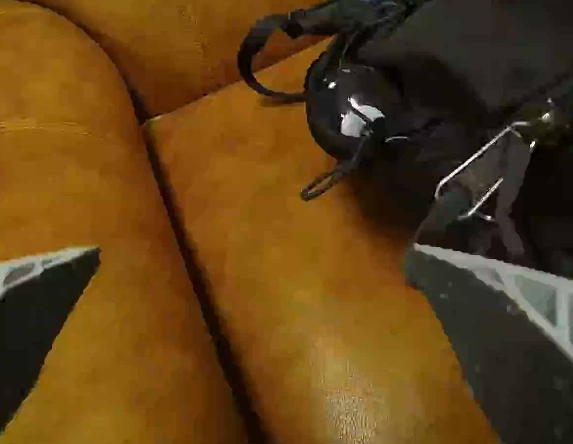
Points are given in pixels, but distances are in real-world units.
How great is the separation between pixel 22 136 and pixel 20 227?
0.102 m

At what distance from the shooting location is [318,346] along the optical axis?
1.142 ft

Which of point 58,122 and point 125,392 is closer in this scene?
point 125,392

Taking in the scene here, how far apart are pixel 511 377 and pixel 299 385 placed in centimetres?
26.7

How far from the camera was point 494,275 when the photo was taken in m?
0.093

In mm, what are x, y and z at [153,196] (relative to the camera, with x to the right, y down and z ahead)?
(-109, -18, 392)

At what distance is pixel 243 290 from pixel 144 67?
352 millimetres

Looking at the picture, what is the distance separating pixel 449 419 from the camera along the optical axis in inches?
12.13

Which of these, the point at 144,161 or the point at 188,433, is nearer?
the point at 188,433

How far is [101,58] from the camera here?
53.0 cm

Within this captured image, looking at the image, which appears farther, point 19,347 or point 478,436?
point 478,436

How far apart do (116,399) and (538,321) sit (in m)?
0.196

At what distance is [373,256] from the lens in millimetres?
378

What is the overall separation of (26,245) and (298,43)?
1.476 ft

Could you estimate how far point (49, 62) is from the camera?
1.439 feet

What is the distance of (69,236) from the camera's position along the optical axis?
276 mm

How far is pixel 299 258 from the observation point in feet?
1.280

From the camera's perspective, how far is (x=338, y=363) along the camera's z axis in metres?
0.339

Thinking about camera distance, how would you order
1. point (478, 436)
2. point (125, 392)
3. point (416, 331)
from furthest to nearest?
point (416, 331) → point (478, 436) → point (125, 392)

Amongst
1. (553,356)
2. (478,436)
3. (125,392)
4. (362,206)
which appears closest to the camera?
(553,356)

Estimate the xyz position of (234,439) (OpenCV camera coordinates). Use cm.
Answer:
(-2.7, 11.9, 27.1)

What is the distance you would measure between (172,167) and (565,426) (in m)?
0.461

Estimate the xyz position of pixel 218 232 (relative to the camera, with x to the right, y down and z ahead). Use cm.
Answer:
(-5.8, 1.2, 42.3)
